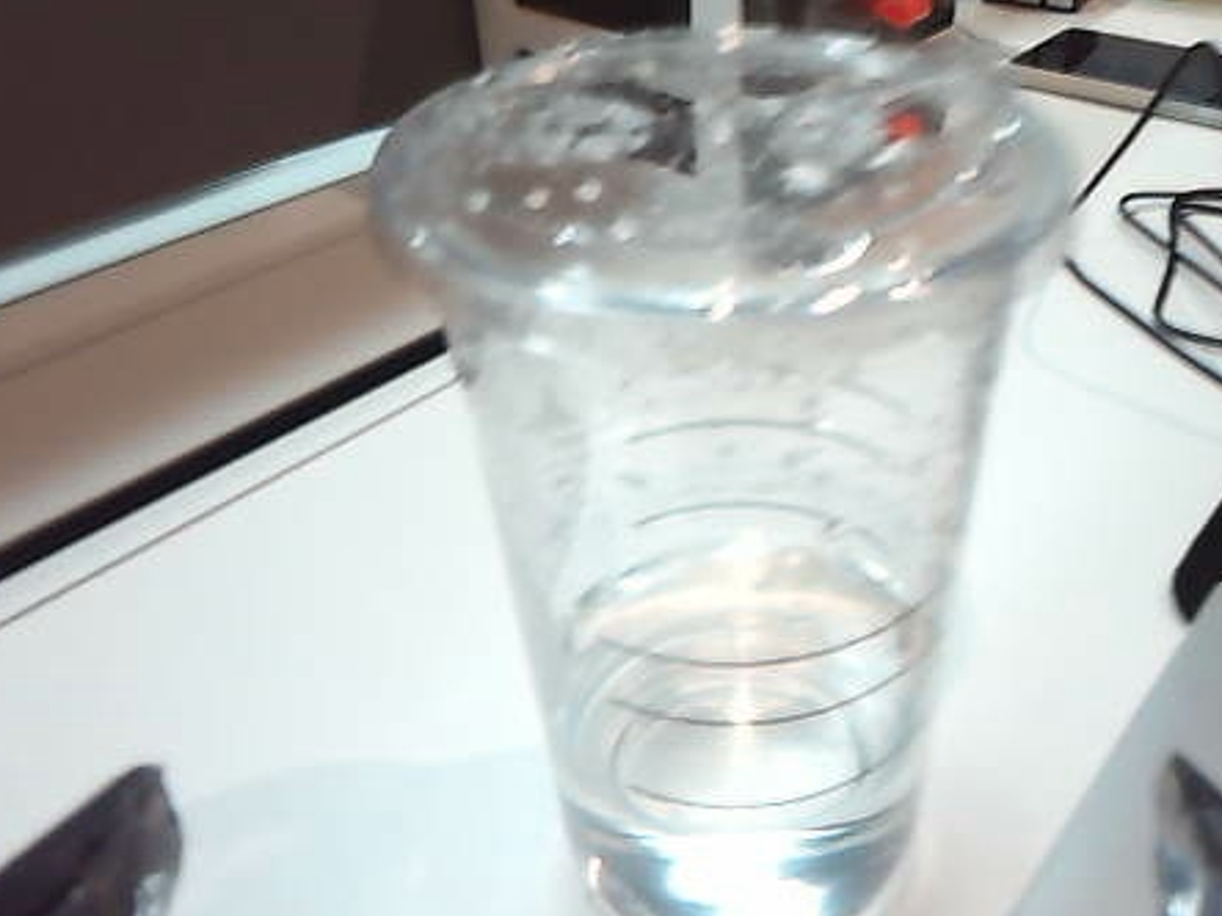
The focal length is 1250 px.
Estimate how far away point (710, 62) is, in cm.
19.2
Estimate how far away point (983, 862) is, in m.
0.238
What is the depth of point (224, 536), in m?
0.318
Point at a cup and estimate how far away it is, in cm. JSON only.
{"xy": [729, 263], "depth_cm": 14.4}
